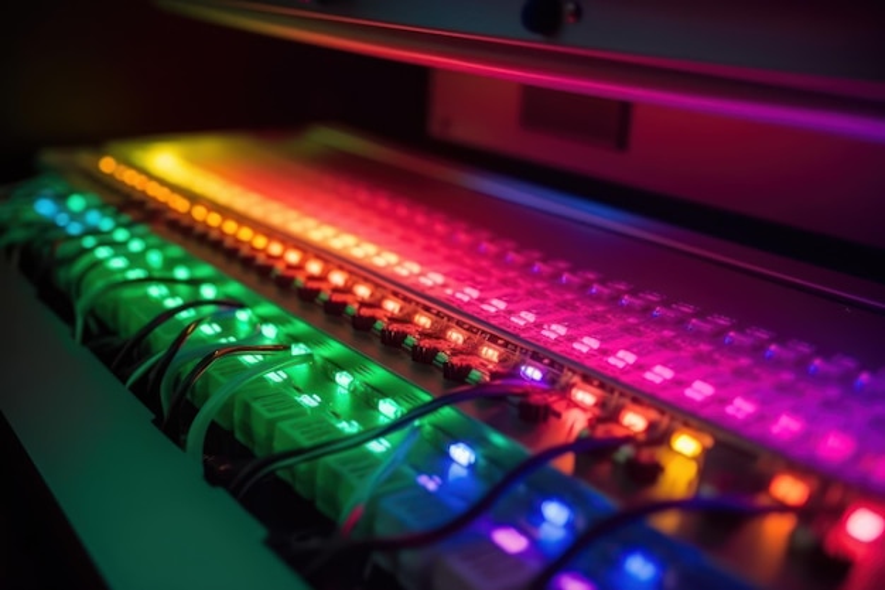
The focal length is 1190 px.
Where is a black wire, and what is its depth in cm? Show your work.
Position in the image: (475, 508)
Opposite edges: (311, 568), (631, 437)
Size in the image = √((631 - 311)² + (568 - 437)²) = 346 px
Real size ≈ 6.1 cm
Distance from the camera = focal length × real size / size in the image = 1190 × 6.1 / 346 = 21.0 cm
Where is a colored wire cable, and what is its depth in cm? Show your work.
Position in the image: (372, 435)
Opposite edges: (231, 483), (536, 386)
Size in the image = √((536 - 231)² + (483 - 386)²) = 320 px
Real size ≈ 6.4 cm
Distance from the camera = focal length × real size / size in the image = 1190 × 6.4 / 320 = 23.8 cm
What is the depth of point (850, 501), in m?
0.20
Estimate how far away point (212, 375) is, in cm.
27.2
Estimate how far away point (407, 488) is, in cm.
23.3
